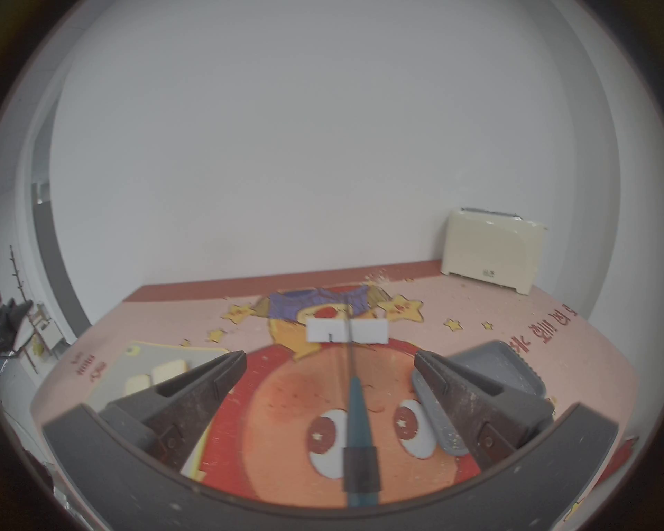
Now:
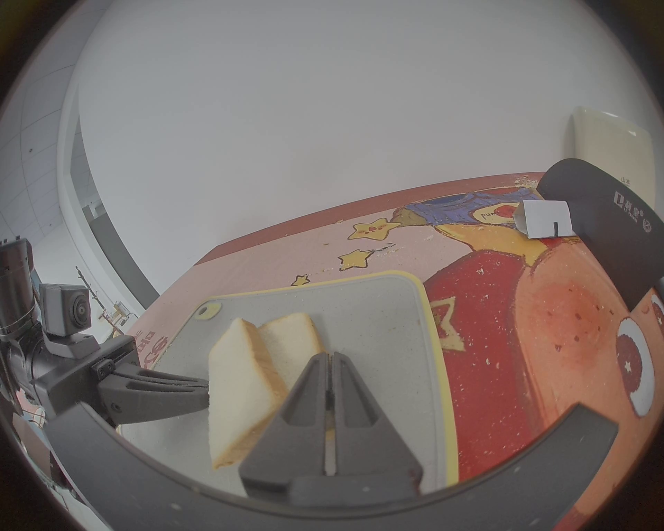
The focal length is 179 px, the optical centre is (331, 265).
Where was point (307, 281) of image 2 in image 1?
[188, 344]
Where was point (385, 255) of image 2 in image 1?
[229, 337]
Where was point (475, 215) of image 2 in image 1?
[300, 313]
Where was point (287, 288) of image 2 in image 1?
[177, 347]
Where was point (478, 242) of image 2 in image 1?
[280, 337]
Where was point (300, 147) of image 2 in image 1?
[212, 230]
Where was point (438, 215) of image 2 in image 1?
[279, 309]
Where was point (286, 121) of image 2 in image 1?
[204, 207]
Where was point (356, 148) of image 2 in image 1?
[250, 239]
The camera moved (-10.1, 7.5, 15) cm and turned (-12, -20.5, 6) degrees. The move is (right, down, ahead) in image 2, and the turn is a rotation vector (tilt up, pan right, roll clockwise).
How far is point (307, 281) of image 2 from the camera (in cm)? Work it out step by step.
Same point in image 1: (188, 344)
Lens distortion: too large to triangulate
Estimated depth ~ 17.0 cm
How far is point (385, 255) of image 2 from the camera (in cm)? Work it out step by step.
Same point in image 1: (229, 337)
Lens distortion: too large to triangulate
Estimated depth ~ 16.2 cm
